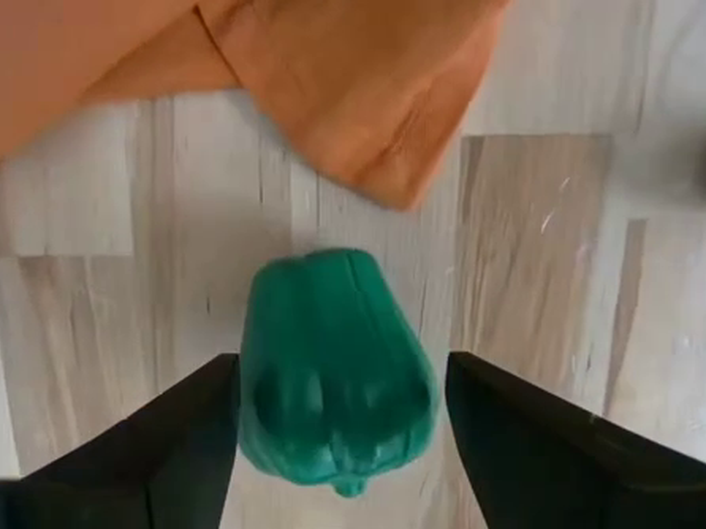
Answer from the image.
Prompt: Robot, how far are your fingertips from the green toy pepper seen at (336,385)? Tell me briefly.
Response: Right now, the green toy pepper seen at (336,385) is 0.8 cm from the gripper tips.

